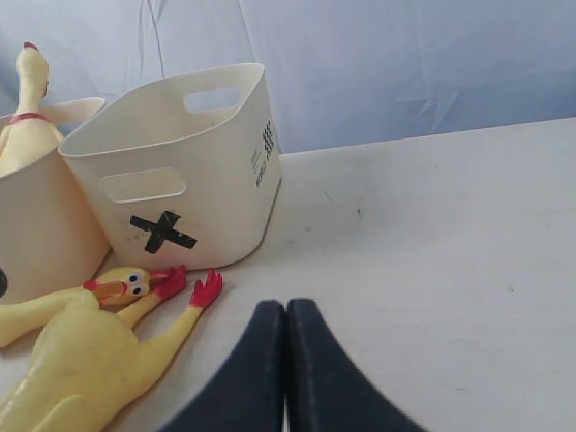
In this picture, how far from the camera is the spot at [412, 359]? Use centimeters. Digits only. 36
What's the distance to the small thin chicken seen at [40, 309] from the camera position? Use centimeters. Digits only. 45
Tell me if the spot at [328, 375] is farther away than the spot at [160, 36]. nope
